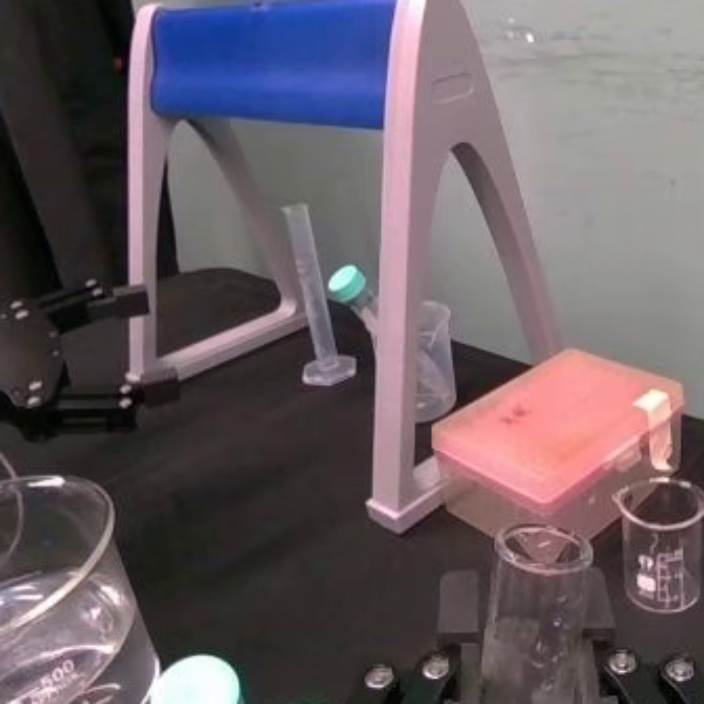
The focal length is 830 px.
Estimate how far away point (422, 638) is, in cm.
37.6
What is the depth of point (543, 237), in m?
0.914
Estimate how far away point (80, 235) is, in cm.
94.1
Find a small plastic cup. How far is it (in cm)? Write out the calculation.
Position in the image: (663, 512)
Opposite edges: (661, 478), (661, 612)
Size in pixels = 612 − 478 = 134 px
Actual size ≈ 6.0 cm
Distance from the camera = focal length × actual size / size in pixels = 830 × 6.0 / 134 = 37.2 cm
